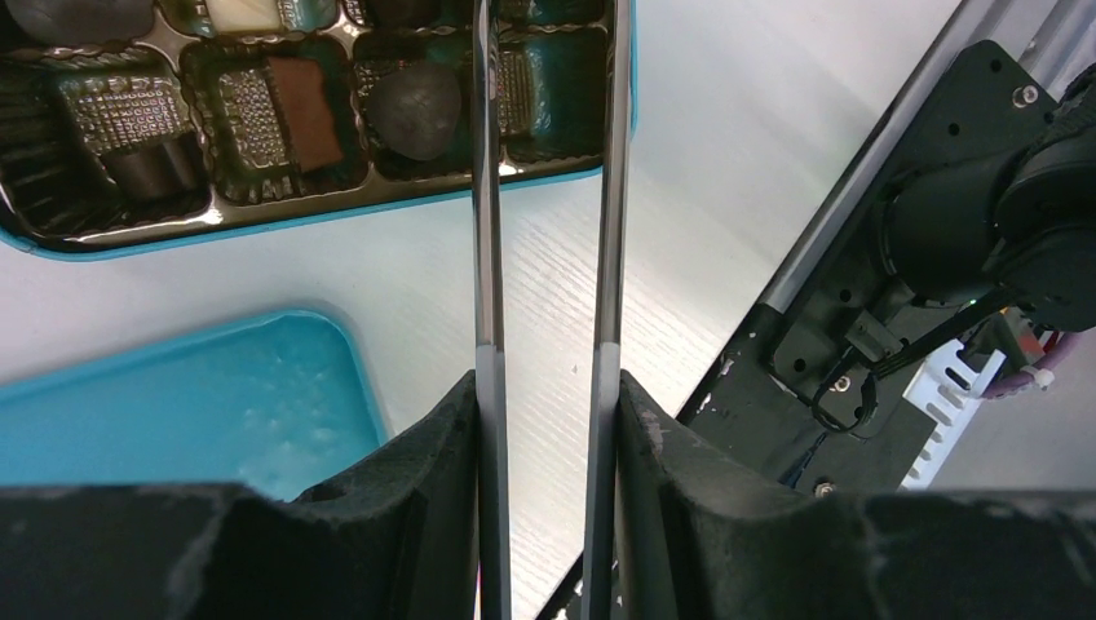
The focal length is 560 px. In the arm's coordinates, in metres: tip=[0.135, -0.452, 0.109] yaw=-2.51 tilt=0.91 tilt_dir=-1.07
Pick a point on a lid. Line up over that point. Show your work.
Lid: pixel (194, 399)
Where the gripper would land: (514, 358)
Gap right in the picture ≈ -0.128 m
Gap up in the picture ≈ -0.014 m
Picture right, in the arm's axes = (cos(yaw), sin(yaw)) = (cos(-2.51), sin(-2.51)) = (-0.807, -0.590)
Picture up, in the arm's axes = (-sin(yaw), cos(yaw)) = (0.590, -0.807)
Move = gap right × picture right + gap up × picture up = -0.128 × (-0.807, -0.590) + (-0.014) × (0.590, -0.807) = (0.095, 0.087) m
New position = tip + move = (0.135, -0.452) + (0.095, 0.087) = (0.230, -0.365) m
Length of the move = √(0.095² + 0.087²) = 0.129 m
Lined up before moving (within 0.02 m)? 0.129 ≥ 0.02, so no
